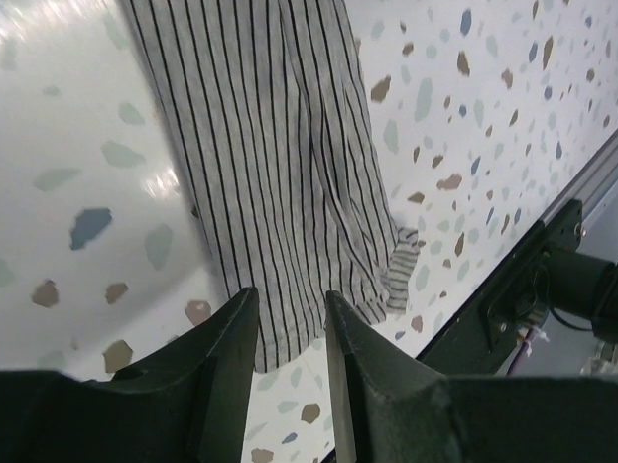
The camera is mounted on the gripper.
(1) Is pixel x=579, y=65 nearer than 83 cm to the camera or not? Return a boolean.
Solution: true
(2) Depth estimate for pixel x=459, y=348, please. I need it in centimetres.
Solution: Looks like 35.9 cm.
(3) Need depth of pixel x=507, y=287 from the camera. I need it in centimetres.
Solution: It's 37.2 cm away.
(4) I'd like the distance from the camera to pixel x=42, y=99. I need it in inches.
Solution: Pixel x=42, y=99 sits about 5.2 in away.
